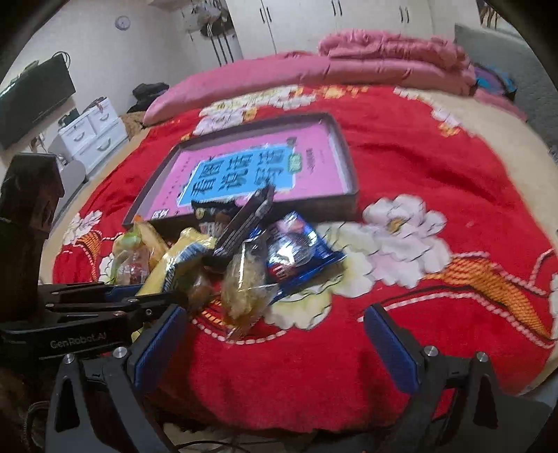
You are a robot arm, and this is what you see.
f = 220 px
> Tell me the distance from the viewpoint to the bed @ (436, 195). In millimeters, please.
194
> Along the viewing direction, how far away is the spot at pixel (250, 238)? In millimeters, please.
171
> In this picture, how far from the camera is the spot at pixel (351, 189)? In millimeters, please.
210
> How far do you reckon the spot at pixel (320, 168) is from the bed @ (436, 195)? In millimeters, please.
151
